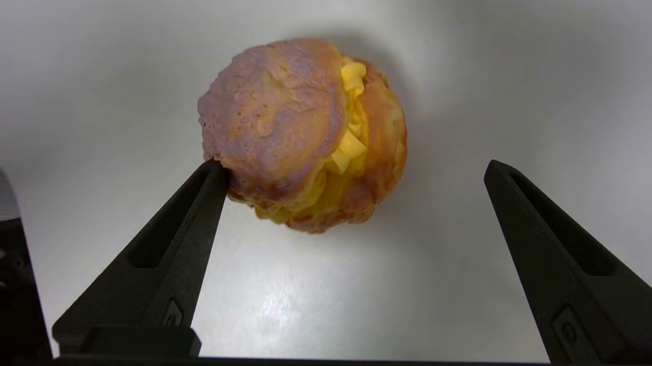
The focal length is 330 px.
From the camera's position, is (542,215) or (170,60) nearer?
(542,215)

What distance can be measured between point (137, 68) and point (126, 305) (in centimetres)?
14.2

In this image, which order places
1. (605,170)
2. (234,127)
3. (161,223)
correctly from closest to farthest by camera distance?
(161,223), (234,127), (605,170)

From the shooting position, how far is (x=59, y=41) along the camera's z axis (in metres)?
0.166

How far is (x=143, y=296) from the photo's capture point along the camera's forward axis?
0.067 meters

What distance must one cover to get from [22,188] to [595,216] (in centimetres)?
29.1

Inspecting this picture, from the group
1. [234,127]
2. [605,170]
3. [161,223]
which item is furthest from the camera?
[605,170]

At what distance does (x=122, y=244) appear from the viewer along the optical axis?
0.170 m

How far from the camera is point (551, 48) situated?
0.157 meters

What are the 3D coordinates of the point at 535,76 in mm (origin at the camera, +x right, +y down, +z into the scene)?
(100, -53, 158)

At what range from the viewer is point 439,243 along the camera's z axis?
0.164m

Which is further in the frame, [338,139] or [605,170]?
[605,170]

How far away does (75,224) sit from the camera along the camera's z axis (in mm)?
170

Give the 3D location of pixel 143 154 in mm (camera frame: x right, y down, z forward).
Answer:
(-94, -15, 167)

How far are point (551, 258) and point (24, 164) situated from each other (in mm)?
232

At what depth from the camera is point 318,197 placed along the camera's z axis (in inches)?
4.56

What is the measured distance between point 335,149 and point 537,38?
12.4 cm

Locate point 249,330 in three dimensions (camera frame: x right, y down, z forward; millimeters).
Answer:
(-41, 75, 170)

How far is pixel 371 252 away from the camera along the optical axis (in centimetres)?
16.6

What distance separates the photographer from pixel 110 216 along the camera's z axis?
0.170 m

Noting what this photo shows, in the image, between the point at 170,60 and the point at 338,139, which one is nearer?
the point at 338,139

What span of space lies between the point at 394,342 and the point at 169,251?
13.2cm

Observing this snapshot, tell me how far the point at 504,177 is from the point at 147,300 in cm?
10.3
